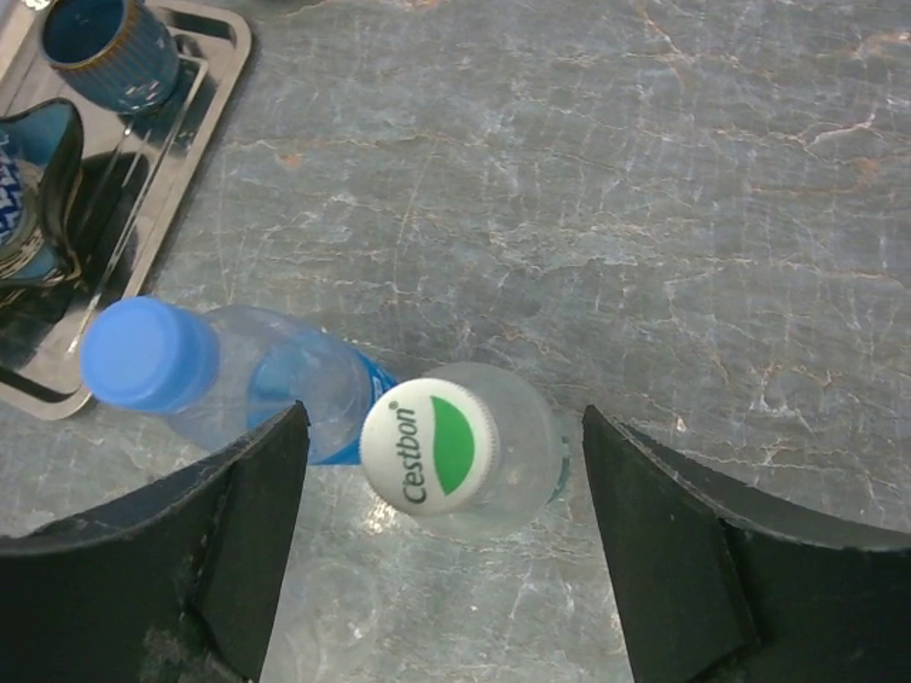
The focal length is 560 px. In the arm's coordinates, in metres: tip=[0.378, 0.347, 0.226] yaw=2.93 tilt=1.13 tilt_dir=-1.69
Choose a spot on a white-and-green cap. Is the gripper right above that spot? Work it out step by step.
White-and-green cap: at (429, 437)
Where the gripper would land: (445, 420)
Error right in the picture ≈ 0.001 m
Error up in the picture ≈ -0.006 m
Picture right, in the arm's axes = (cos(yaw), sin(yaw)) = (cos(2.93), sin(2.93)) = (-0.978, 0.210)
Picture up, in the arm's axes = (-sin(yaw), cos(yaw)) = (-0.210, -0.978)
Move = error right · picture right + error up · picture up = 0.001 · (-0.978, 0.210) + (-0.006) · (-0.210, -0.978) = (0.000, 0.006) m
Target = tip + move = (0.378, 0.347) + (0.000, 0.006) = (0.378, 0.353) m
Length of the move = √(0.000² + 0.006²) = 0.006 m
Lined up (within 0.02 m)? 0.006 < 0.02, so yes
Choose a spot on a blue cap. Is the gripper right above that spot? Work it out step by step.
Blue cap: at (147, 355)
Where the gripper would land: (445, 420)
Error right in the picture ≈ -0.080 m
Error up in the picture ≈ 0.017 m
Picture right, in the arm's axes = (cos(yaw), sin(yaw)) = (cos(2.93), sin(2.93)) = (-0.978, 0.210)
Picture up, in the arm's axes = (-sin(yaw), cos(yaw)) = (-0.210, -0.978)
Move = error right · picture right + error up · picture up = -0.080 · (-0.978, 0.210) + 0.017 · (-0.210, -0.978) = (0.075, -0.033) m
Target = tip + move = (0.378, 0.347) + (0.075, -0.033) = (0.453, 0.314) m
Length of the move = √(0.075² + (-0.033)²) = 0.082 m
Lined up (within 0.02 m)? 0.082 ≥ 0.02, so no
